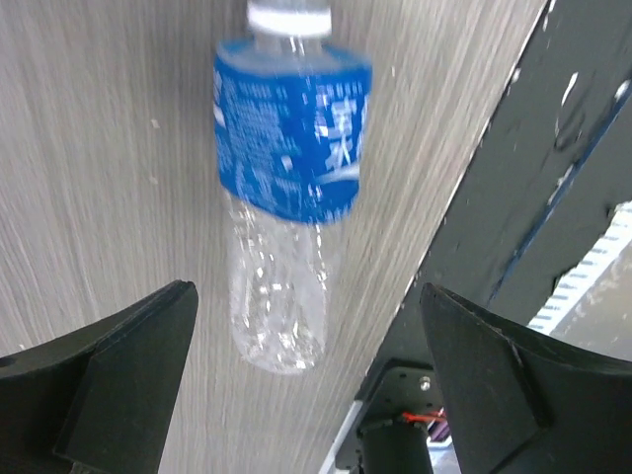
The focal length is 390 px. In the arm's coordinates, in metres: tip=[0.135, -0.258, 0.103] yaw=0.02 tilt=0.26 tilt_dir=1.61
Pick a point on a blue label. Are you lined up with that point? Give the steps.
Blue label: at (291, 147)
Spot straight below the gripper: (310, 179)
Gap right in the image ≈ -0.007 m
Gap up in the image ≈ 0.044 m
Image right, in the arm's axes = (cos(yaw), sin(yaw)) = (cos(0.02), sin(0.02)) = (1.000, 0.020)
Image up, in the arm's axes = (-sin(yaw), cos(yaw)) = (-0.020, 1.000)
Move = gap right × image right + gap up × image up = -0.007 × (1.000, 0.020) + 0.044 × (-0.020, 1.000) = (-0.008, 0.044) m
Goal = tip + move = (0.135, -0.258) + (-0.008, 0.044) = (0.127, -0.214) m
Length of the move = √((-0.008)² + 0.044²) = 0.045 m
Lined up (within 0.02 m)? 0.045 ≥ 0.02, so no
